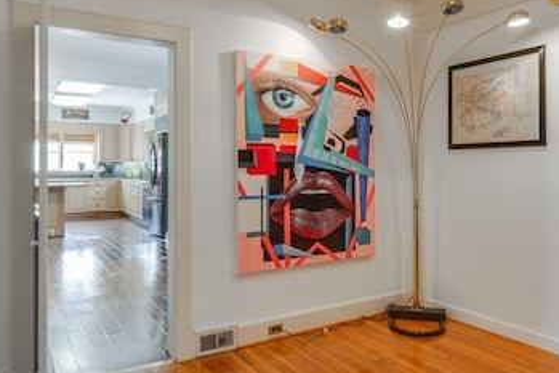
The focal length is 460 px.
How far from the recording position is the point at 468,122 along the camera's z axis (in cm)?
347

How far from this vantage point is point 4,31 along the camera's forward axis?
8.21ft

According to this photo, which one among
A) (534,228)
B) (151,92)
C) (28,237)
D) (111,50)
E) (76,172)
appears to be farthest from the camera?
(76,172)

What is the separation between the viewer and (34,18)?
8.34 feet

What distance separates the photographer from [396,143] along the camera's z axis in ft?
12.6

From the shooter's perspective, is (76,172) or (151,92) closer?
(151,92)

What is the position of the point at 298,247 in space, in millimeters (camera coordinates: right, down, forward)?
(149, 440, 3387)

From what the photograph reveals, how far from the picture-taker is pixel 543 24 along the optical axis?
2.96 meters

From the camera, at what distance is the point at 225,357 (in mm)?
3028

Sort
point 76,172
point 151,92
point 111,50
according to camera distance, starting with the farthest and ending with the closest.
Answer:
point 76,172, point 151,92, point 111,50

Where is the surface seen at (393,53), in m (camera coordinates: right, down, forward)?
(0.97, -1.12, 3.83)

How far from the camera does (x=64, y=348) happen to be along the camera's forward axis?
10.6ft

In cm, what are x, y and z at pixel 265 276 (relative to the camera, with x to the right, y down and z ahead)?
(-9, 63, 329)

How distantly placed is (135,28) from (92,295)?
9.05 ft

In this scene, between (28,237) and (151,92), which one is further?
(151,92)

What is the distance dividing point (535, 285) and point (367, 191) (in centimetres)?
136

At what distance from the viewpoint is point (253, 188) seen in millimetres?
3188

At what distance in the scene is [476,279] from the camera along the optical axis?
3.48m

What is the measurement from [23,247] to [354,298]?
2.33 meters

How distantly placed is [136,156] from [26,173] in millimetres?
9119

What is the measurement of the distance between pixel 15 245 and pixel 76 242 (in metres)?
5.36

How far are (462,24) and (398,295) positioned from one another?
7.44 feet

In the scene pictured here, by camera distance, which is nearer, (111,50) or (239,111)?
(239,111)
